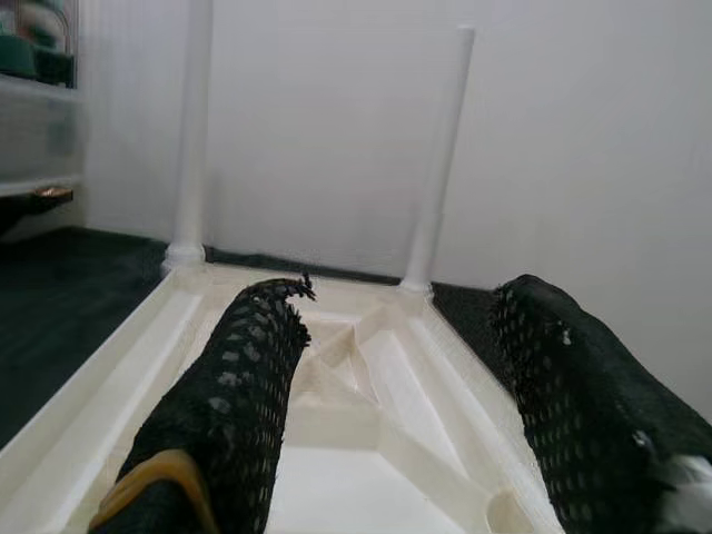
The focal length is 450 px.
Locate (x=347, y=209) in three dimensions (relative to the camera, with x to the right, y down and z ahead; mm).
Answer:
(-20, -87, 761)

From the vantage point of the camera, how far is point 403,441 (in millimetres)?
325

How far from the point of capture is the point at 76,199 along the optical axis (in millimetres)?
700

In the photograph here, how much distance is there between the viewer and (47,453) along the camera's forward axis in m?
0.244

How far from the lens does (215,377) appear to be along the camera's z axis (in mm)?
64

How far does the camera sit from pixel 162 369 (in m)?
0.348

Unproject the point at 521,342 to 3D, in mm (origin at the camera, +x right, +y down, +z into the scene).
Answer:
(31, 16, 86)

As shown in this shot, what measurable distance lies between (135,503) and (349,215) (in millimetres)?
716

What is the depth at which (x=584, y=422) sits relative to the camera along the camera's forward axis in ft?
0.211

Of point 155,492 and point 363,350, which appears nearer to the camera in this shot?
point 155,492

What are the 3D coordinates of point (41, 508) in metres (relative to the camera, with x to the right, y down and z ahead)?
(-0.153, 0.119, 0.214)

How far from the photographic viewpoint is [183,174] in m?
0.521

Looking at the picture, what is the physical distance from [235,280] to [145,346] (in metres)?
0.186

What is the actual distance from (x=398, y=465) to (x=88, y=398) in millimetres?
213

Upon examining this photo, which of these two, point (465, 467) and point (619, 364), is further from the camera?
point (465, 467)

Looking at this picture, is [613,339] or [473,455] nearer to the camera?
[613,339]

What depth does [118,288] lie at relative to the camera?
0.519 meters

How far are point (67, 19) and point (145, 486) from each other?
75.7 centimetres

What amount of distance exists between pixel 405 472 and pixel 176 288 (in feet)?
1.104

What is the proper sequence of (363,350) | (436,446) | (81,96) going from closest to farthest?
(436,446), (363,350), (81,96)

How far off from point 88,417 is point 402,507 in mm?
204

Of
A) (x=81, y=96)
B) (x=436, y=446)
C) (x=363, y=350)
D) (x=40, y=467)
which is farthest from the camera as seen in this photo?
(x=81, y=96)

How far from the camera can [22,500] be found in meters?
0.216
